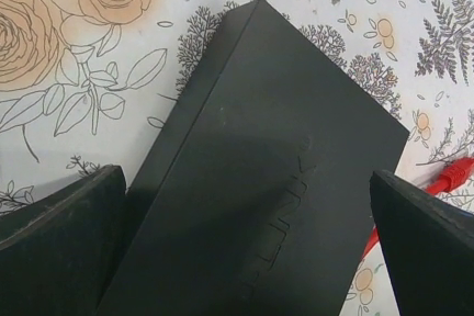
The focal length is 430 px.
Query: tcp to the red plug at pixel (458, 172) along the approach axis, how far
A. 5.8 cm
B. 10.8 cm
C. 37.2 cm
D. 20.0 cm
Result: A. 5.8 cm
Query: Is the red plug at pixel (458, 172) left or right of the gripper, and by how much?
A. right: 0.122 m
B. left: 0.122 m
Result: A. right: 0.122 m
